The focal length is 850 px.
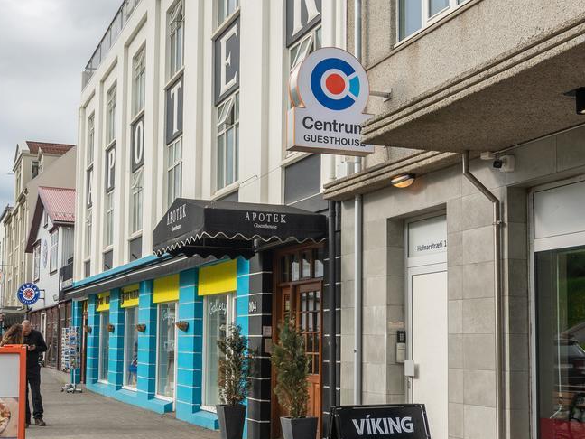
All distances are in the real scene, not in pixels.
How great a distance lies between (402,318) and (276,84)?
198 inches

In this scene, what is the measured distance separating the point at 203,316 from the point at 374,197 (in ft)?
22.9

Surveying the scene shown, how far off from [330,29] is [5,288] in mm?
54620

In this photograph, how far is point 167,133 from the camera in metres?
19.4

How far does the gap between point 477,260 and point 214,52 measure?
32.1 ft

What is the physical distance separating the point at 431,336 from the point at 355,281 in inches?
52.5

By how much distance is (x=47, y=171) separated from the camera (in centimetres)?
4546

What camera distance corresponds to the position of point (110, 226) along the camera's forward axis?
25510 mm

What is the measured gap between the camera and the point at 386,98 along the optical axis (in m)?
8.62

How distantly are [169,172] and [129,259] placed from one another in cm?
399

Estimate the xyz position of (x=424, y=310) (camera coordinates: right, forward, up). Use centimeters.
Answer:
(145, 966, -102)

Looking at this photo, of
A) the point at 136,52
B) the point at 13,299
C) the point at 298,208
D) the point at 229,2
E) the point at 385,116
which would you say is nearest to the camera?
the point at 385,116

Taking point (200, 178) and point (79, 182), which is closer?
point (200, 178)

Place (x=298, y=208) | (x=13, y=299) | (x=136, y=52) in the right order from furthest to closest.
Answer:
(x=13, y=299)
(x=136, y=52)
(x=298, y=208)

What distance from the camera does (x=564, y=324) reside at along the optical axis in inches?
300

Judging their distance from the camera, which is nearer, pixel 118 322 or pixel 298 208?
pixel 298 208

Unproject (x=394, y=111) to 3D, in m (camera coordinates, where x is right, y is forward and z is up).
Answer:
(0.82, 7.25, 0.89)

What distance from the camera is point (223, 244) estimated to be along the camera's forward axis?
493 inches

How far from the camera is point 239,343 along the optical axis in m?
12.5

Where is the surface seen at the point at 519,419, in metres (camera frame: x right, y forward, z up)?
(2.00, 7.75, -1.78)

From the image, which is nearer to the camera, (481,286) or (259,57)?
(481,286)

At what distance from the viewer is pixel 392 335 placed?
32.6 ft

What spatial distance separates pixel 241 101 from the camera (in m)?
14.6
